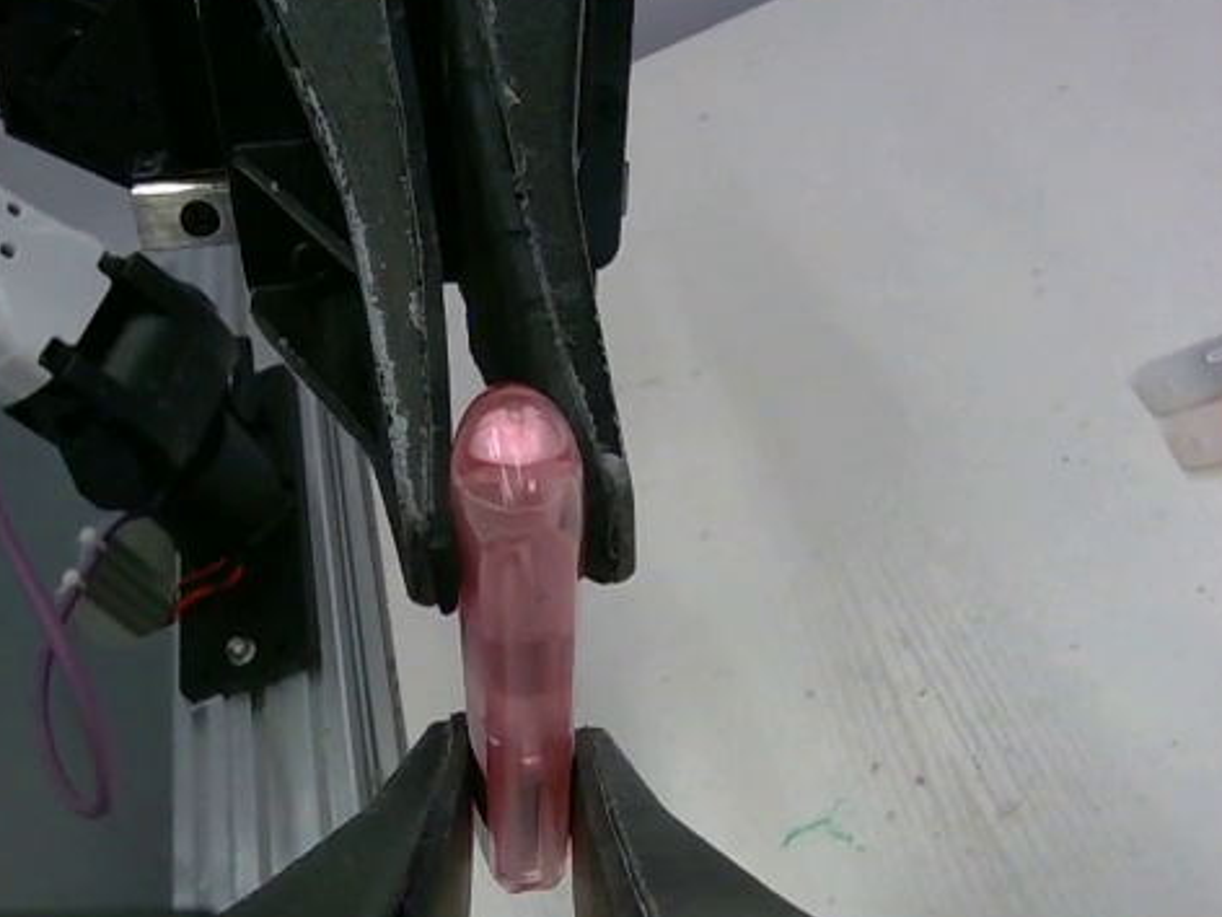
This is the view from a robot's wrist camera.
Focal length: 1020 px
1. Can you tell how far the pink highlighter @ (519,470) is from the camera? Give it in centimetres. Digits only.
9.5
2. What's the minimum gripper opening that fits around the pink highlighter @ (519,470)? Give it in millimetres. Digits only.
11
